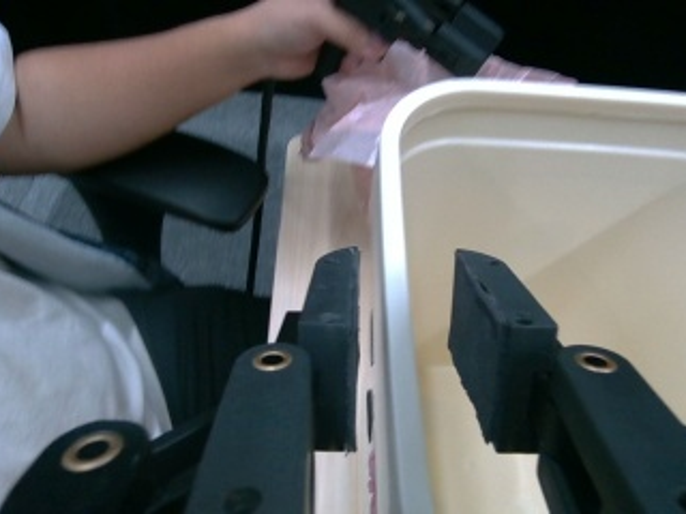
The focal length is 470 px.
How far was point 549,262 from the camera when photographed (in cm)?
23.7

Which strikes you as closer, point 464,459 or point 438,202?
point 438,202

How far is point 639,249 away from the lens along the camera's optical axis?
0.219 meters

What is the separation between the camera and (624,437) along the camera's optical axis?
5.4cm

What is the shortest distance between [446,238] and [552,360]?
150mm

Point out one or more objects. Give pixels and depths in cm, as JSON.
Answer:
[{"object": "bin", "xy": [599, 215], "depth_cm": 21.3}]

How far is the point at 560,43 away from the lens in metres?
1.292

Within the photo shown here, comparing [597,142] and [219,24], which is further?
[219,24]

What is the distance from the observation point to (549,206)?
209 mm

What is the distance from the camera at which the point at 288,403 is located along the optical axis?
62 millimetres

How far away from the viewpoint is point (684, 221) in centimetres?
20.3

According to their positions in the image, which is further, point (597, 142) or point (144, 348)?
point (144, 348)

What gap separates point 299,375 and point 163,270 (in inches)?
20.26

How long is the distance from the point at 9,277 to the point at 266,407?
1.120 feet

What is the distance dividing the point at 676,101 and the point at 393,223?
144 millimetres

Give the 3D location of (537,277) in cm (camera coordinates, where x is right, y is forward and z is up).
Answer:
(10.4, 24.5, -1.1)

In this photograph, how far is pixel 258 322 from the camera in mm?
530

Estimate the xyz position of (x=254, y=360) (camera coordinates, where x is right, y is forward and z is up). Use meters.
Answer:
(-0.013, 0.071, -0.016)
